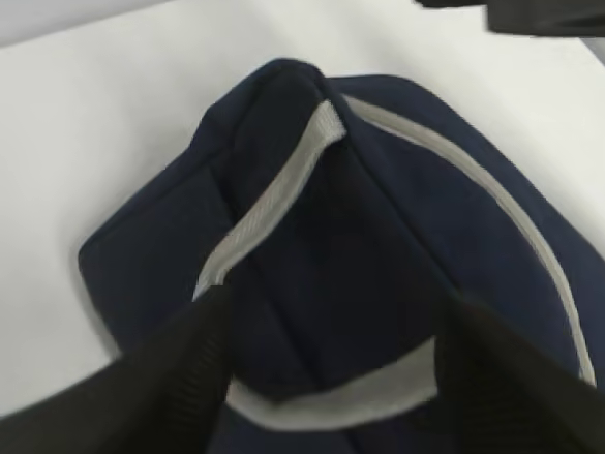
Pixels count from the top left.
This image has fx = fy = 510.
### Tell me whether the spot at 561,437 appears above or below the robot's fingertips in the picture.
Below.

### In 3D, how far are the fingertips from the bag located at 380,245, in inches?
4.0 inches.

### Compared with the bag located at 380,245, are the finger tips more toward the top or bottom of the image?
Bottom.

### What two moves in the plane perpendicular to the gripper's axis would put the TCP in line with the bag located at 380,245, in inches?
Right by 0.7 inches, down by 0.9 inches.

